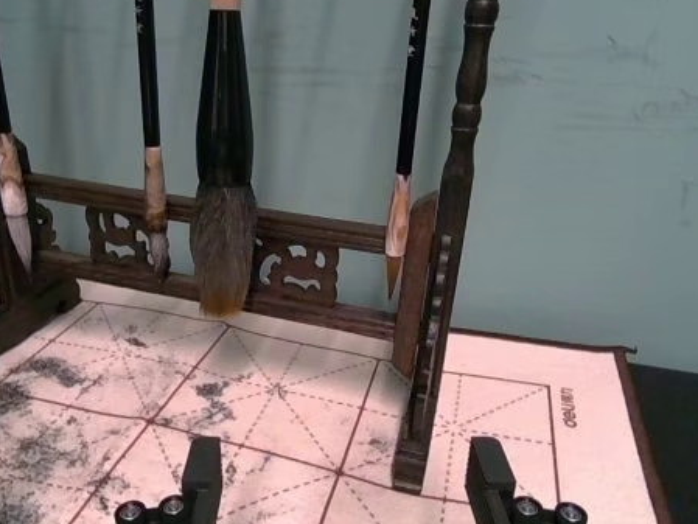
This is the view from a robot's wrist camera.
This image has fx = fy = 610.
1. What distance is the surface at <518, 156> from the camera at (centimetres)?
37.3
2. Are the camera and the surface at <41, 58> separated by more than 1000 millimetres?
No.
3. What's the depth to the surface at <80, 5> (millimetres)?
395
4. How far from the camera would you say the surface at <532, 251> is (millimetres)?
394
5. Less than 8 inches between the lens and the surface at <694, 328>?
No.
